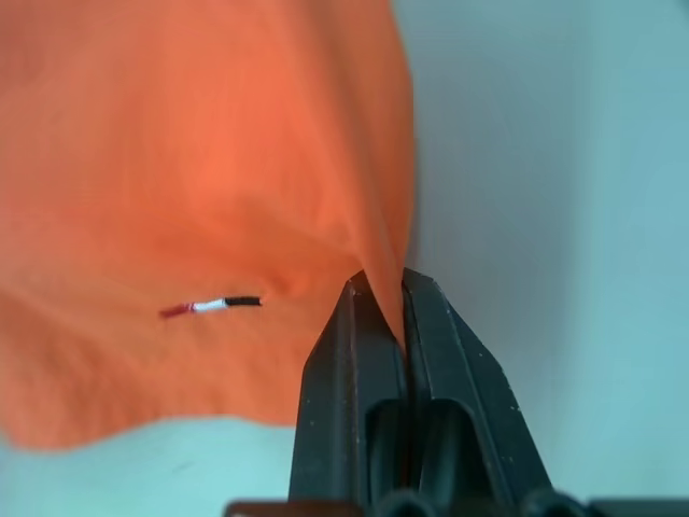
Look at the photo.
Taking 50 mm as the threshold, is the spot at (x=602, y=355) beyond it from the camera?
yes
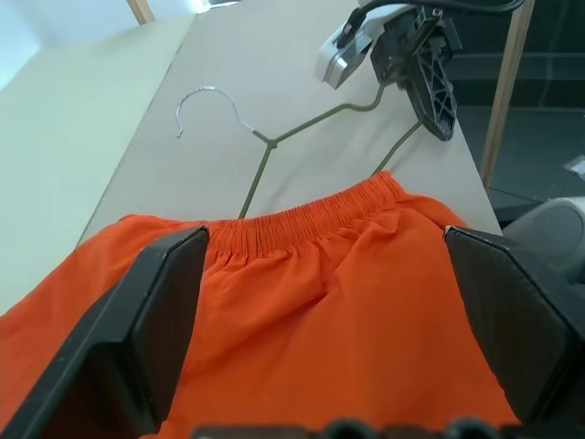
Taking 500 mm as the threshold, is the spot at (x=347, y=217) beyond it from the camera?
no
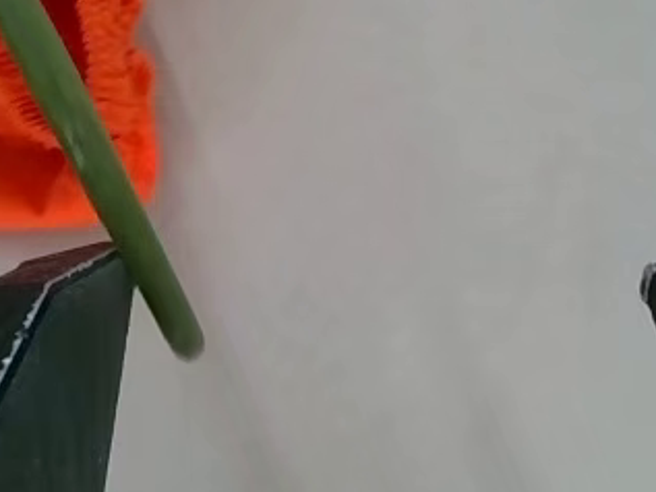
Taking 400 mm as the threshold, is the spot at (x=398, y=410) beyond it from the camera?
no
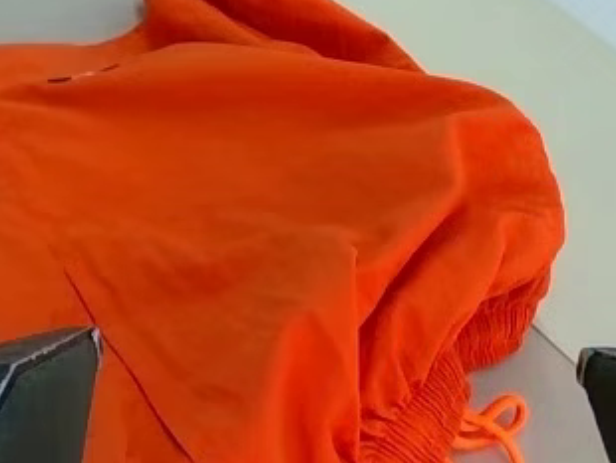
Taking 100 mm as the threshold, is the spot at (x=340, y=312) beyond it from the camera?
yes
